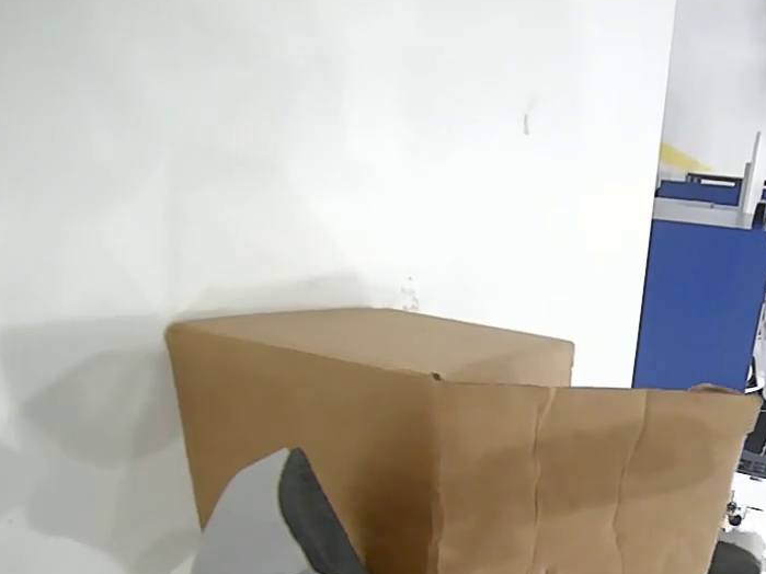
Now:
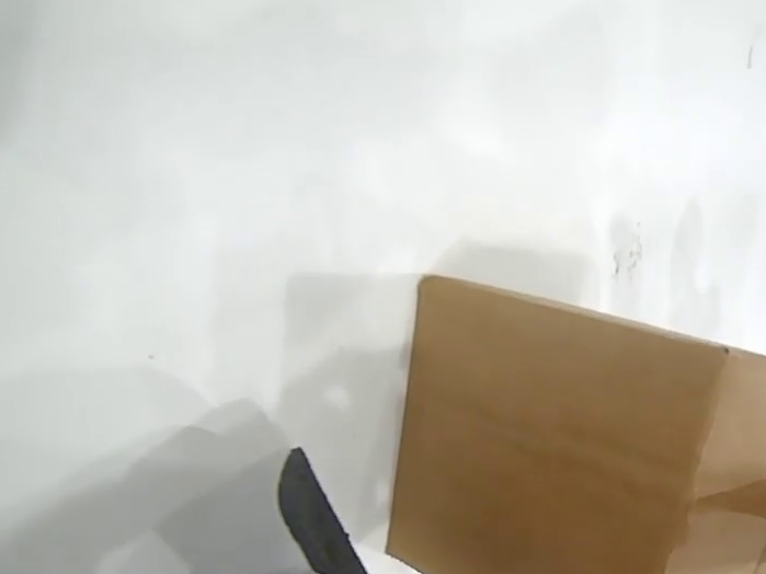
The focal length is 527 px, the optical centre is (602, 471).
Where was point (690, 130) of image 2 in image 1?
[463, 190]
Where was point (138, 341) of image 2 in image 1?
out of view
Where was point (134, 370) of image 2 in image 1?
out of view
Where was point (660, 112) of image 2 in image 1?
[419, 170]
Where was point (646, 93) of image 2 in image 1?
[396, 152]
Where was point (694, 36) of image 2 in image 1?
[451, 102]
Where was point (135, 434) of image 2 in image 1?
out of view
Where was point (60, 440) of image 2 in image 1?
out of view
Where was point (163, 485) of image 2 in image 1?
out of view
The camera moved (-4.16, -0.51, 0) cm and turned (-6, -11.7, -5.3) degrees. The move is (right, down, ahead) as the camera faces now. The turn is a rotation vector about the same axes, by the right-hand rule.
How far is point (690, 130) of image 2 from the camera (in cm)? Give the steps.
Match in image 1: (463, 190)
Lens distortion: too large to triangulate
Depth ≈ 22.8 cm
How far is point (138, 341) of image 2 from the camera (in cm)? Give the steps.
Match in image 1: out of view, so can't triangulate
Depth ≈ 8.3 cm
